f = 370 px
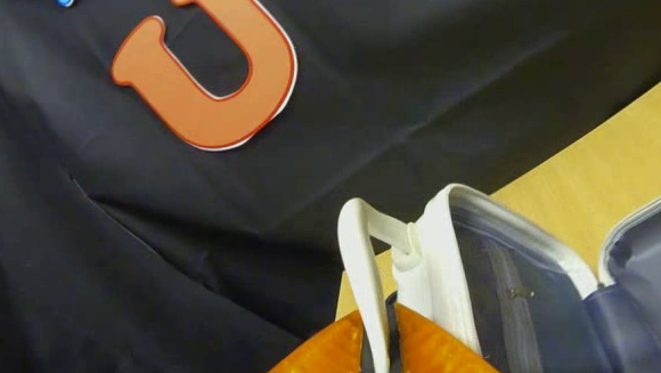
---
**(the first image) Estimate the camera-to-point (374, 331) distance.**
112 millimetres

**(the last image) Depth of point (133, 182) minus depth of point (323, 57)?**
151 millimetres

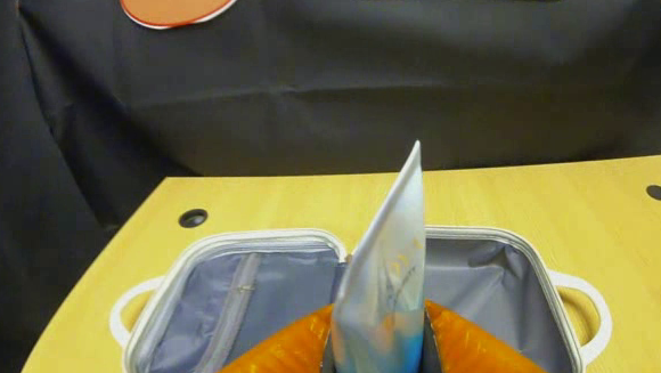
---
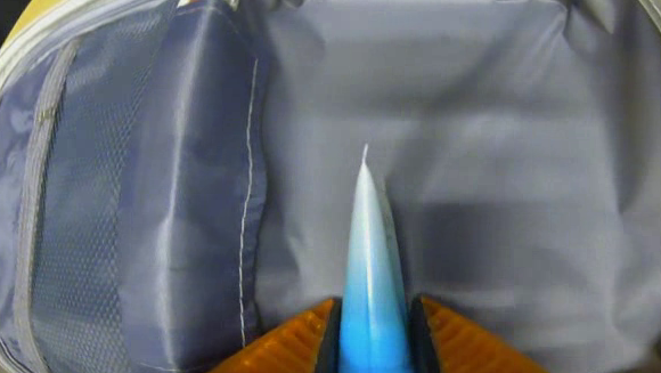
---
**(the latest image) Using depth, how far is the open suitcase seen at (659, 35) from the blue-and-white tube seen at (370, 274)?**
160 millimetres

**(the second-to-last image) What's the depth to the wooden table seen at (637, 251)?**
363 millimetres

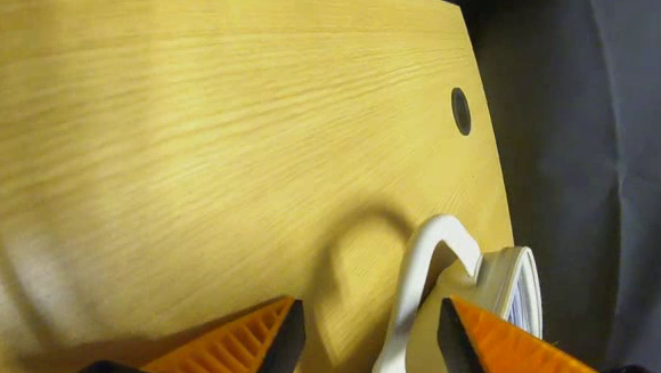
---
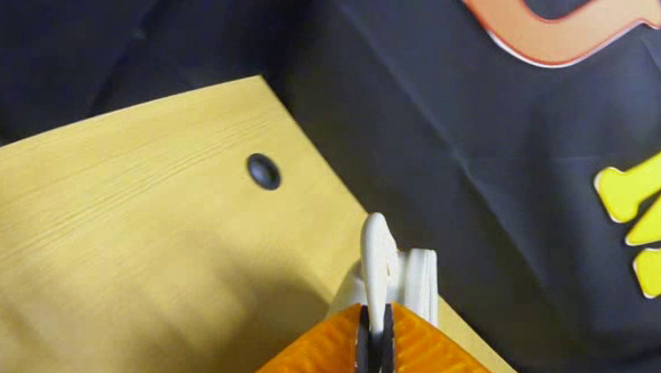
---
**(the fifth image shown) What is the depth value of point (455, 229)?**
515 millimetres

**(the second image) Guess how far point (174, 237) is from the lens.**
524 millimetres

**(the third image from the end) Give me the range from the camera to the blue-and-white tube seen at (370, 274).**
123 millimetres

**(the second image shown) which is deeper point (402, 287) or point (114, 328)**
point (114, 328)

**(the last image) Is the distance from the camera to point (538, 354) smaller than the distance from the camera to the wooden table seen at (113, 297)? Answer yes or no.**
no

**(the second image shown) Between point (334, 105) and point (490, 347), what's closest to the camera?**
point (490, 347)

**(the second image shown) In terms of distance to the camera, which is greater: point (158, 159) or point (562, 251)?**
point (158, 159)

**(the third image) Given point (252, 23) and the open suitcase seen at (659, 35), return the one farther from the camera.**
point (252, 23)

